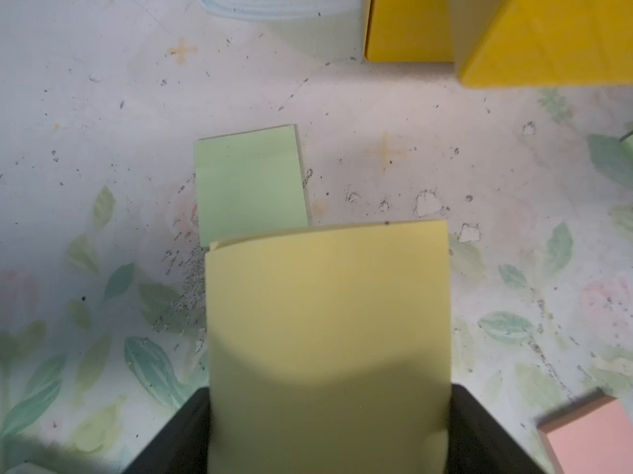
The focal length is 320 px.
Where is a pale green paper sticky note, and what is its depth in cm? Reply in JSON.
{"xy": [247, 166], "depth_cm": 23.7}
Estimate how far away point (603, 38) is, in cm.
7.6
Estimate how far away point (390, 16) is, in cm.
21.2
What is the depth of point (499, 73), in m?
0.087
